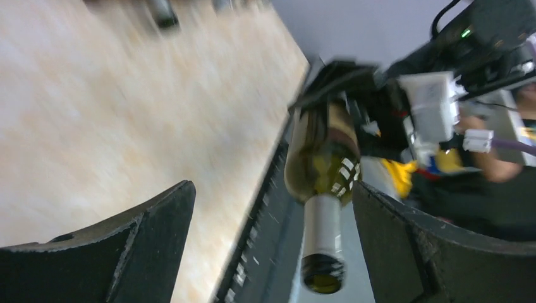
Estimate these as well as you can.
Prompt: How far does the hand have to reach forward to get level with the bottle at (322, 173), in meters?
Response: 0.06 m

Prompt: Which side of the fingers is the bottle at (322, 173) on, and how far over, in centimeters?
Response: 4 cm to the right

